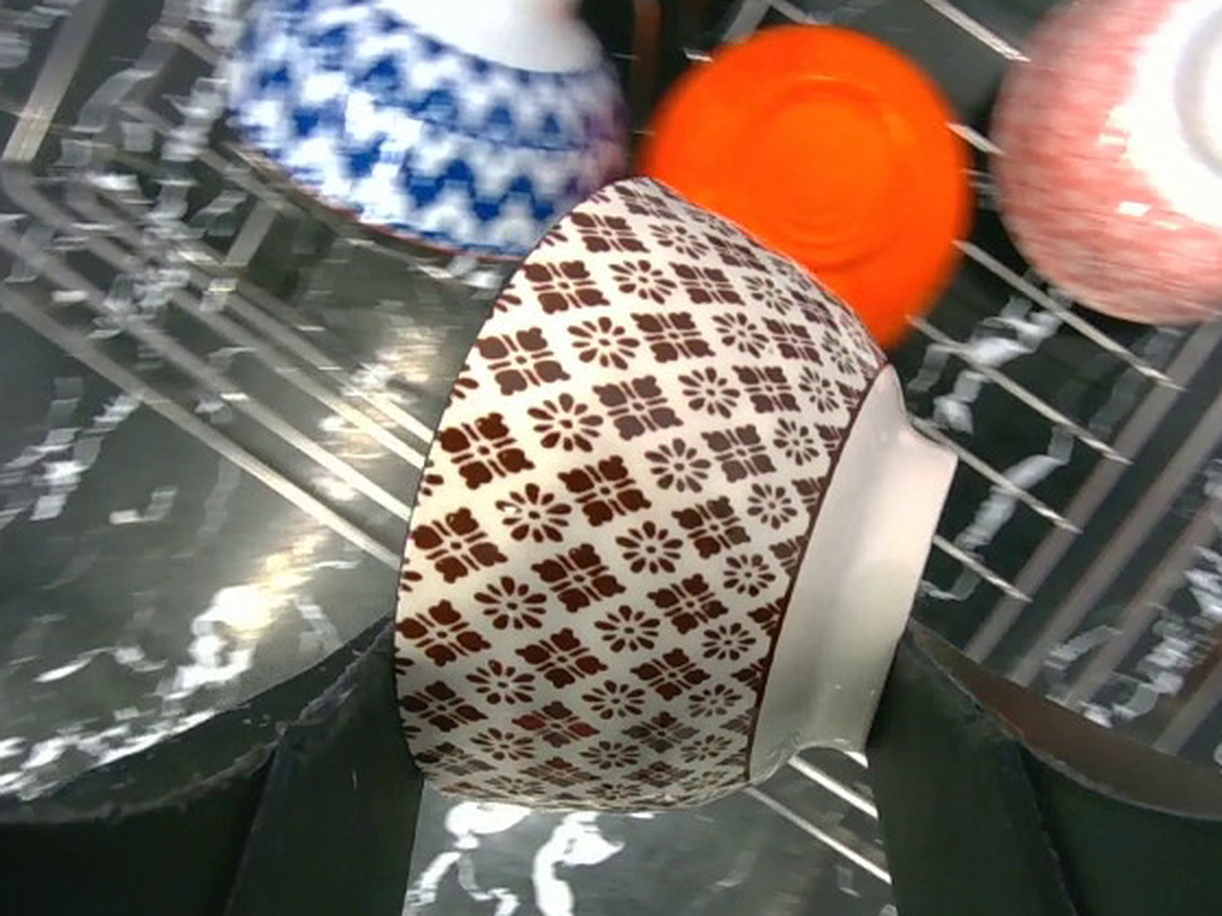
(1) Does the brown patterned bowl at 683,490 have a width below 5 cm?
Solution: nope
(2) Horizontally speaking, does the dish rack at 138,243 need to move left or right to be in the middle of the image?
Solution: right
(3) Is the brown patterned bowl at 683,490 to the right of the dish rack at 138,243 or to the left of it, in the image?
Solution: right
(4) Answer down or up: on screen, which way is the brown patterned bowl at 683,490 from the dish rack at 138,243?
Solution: down
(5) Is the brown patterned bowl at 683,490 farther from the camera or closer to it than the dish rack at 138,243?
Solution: closer
